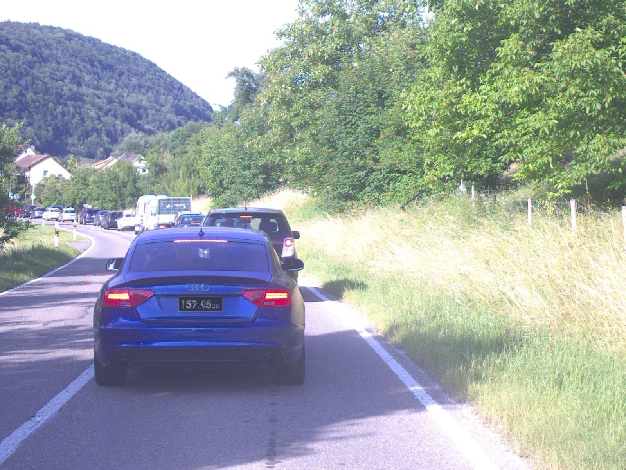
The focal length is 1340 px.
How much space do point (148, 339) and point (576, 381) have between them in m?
3.52

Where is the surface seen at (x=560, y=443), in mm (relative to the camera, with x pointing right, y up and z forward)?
(1555, -1301, 8409)

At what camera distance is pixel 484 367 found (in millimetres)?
12359

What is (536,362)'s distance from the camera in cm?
1207

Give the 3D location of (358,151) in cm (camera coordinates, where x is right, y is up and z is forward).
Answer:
(184, 333, 5397)

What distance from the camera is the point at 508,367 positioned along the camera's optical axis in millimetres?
12116

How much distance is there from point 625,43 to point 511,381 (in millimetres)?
17058

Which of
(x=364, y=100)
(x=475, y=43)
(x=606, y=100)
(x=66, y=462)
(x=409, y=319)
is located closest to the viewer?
(x=66, y=462)

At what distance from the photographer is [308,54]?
63.7m

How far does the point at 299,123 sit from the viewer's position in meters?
64.1

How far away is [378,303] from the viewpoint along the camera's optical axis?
68.7ft

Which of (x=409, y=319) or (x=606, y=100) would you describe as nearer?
(x=409, y=319)

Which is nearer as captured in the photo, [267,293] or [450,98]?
[267,293]

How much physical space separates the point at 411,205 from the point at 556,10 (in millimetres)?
19207

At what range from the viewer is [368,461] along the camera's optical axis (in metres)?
8.27

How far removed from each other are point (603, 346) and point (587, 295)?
3073 millimetres

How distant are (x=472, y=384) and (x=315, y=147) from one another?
4935cm

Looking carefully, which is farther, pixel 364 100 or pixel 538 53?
pixel 364 100

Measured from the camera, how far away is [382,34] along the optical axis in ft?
207

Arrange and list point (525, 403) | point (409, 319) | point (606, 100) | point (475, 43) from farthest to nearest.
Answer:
point (475, 43)
point (606, 100)
point (409, 319)
point (525, 403)

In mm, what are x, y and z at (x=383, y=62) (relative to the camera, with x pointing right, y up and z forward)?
(2947, 7146, 56030)

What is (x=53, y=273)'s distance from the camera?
32.3m

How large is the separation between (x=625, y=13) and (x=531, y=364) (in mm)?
17203
